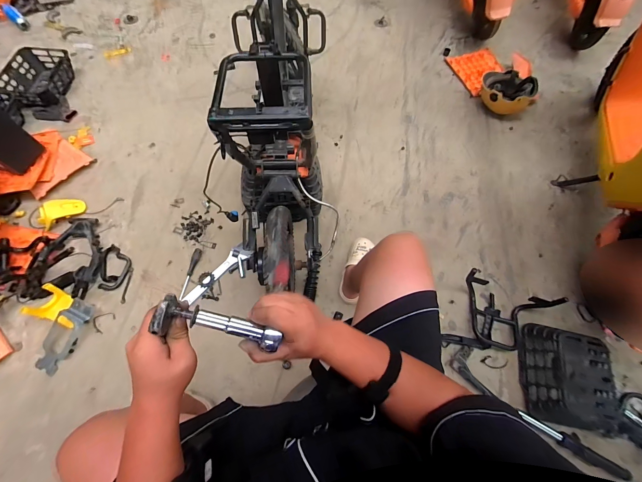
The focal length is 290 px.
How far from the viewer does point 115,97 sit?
1502mm

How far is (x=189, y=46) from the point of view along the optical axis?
5.442ft

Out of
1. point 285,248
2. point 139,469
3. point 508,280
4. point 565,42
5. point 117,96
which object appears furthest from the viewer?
point 565,42

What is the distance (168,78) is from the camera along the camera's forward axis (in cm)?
158.0

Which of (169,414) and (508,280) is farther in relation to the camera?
(508,280)

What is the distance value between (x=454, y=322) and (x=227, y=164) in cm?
112.8

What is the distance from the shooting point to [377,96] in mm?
1570

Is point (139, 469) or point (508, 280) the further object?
point (508, 280)

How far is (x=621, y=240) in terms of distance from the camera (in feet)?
3.19

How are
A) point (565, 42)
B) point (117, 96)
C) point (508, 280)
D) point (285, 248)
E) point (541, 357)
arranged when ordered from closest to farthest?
point (285, 248) < point (541, 357) < point (508, 280) < point (117, 96) < point (565, 42)

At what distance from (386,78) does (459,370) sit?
1501 millimetres

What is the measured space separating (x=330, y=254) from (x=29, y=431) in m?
1.11

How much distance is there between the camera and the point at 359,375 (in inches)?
16.03

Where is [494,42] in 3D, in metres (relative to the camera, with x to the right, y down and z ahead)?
(1.137, -1.298, 1.883)

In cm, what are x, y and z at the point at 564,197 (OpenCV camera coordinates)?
(113.2, -20.2, 133.7)

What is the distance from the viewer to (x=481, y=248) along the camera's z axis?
1197 mm

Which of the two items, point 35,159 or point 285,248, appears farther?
point 35,159

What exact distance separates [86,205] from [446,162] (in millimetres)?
1628

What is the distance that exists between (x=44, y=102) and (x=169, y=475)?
1888 mm

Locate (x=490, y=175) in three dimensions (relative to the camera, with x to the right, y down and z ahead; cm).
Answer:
(80.3, -30.9, 136.3)

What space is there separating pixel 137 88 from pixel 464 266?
1.84 m

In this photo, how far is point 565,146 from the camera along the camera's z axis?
1.48 m

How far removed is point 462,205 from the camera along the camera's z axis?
131.8cm
